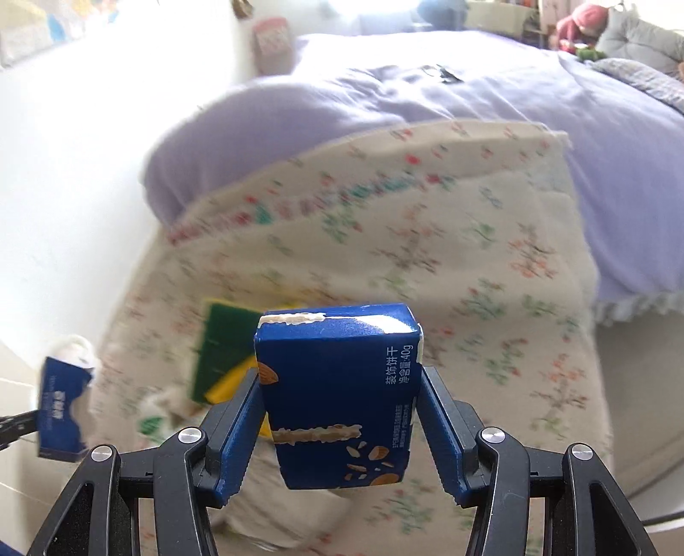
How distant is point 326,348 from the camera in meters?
0.10

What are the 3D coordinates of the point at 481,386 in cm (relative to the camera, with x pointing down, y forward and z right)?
(9.2, 24.0, 12.4)

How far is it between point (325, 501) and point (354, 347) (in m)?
0.19

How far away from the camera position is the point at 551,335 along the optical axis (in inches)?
9.79

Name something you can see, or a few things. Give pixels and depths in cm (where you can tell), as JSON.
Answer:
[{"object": "blue biscuit box", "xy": [342, 398], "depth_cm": 10.7}, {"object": "lilac cover", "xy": [470, 99]}]

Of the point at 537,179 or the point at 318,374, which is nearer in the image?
the point at 318,374

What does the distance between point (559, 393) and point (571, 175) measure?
250mm

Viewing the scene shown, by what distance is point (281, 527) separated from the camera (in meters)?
0.19

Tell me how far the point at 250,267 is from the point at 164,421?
214 millimetres

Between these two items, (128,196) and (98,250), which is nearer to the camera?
(98,250)

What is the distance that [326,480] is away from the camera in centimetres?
11.7

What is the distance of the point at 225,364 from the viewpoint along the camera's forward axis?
22.8 centimetres

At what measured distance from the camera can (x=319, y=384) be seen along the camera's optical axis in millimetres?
105

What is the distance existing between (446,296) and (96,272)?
0.92 metres

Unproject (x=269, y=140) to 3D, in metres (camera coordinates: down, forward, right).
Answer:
(-0.155, 0.276, -0.083)

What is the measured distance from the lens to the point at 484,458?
0.07m

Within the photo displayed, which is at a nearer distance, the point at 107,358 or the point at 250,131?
the point at 250,131

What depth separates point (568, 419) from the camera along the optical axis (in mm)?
192
